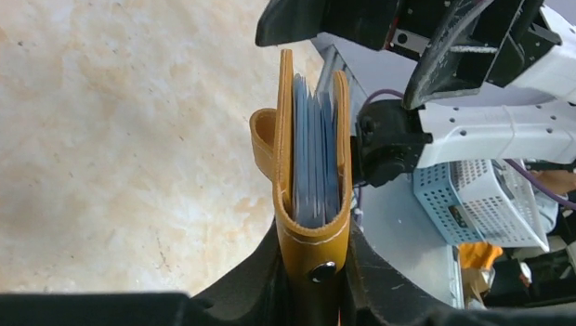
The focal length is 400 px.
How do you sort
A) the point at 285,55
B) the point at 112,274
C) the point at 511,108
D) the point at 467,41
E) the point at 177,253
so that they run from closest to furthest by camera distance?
the point at 285,55 → the point at 467,41 → the point at 112,274 → the point at 177,253 → the point at 511,108

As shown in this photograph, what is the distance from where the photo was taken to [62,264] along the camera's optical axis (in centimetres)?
25.7

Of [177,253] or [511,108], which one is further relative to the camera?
[511,108]

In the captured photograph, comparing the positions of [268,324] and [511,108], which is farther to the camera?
[511,108]

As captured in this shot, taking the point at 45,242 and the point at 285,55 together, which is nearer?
the point at 285,55

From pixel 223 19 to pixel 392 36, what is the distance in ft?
1.006

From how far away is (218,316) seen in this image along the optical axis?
6.3 cm

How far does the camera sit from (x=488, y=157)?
46.3 centimetres

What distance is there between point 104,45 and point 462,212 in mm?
726

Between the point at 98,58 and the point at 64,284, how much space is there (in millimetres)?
178

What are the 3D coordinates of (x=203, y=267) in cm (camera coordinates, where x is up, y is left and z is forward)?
(-8.9, 7.1, 34.4)

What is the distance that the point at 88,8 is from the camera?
343 millimetres

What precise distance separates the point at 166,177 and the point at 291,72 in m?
0.249

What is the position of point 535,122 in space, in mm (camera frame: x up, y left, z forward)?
(47, -284, 440)

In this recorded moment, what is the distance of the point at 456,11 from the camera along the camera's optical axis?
17.2cm

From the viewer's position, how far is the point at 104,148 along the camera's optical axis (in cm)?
30.9

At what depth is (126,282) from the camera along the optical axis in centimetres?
28.6

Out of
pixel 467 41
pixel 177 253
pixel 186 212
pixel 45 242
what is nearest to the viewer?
pixel 467 41

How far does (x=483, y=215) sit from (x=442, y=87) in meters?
0.699

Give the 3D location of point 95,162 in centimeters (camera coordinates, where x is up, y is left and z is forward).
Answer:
(0.0, 13.9, 29.9)

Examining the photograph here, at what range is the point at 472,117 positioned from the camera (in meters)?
0.450

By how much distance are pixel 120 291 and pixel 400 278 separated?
0.246 metres

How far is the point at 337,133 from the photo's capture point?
111 millimetres
